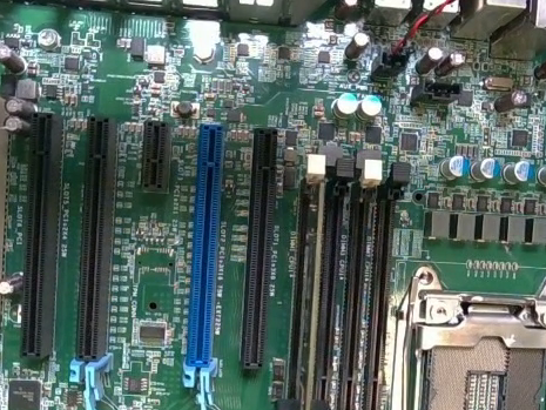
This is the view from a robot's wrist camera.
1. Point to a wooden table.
I'd need a view that shows the wooden table, and this one doesn't.
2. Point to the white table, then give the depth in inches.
I can't tell, because I don't see any white table.
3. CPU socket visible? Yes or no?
yes
